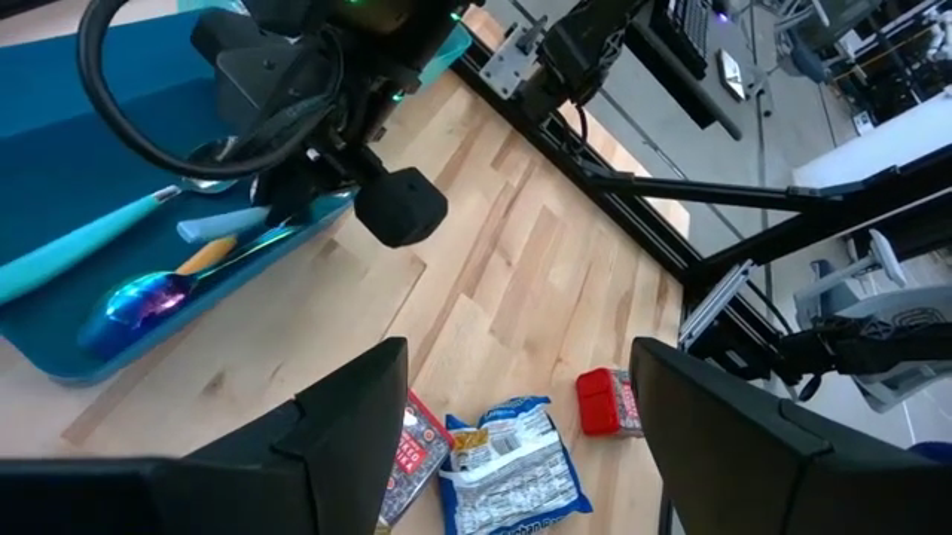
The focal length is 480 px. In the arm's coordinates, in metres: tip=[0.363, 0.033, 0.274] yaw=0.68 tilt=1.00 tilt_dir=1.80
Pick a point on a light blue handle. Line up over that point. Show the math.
Light blue handle: at (40, 265)
Where the gripper would land: (252, 478)
Gap right in the picture ≈ -0.148 m
Gap up in the picture ≈ 0.108 m
Picture right, in the arm's axes = (cos(yaw), sin(yaw)) = (cos(0.68), sin(0.68)) = (0.778, 0.629)
Picture up, in the arm's axes = (-sin(yaw), cos(yaw)) = (-0.629, 0.778)
Move = gap right × picture right + gap up × picture up = -0.148 × (0.778, 0.629) + 0.108 × (-0.629, 0.778) = (-0.183, -0.009) m
New position = tip + move = (0.363, 0.033) + (-0.183, -0.009) = (0.180, 0.024) m
Distance to move = √((-0.183)² + (-0.009)²) = 0.183 m
Lined up already (within 0.02 m)? 0.183 ≥ 0.02, so no
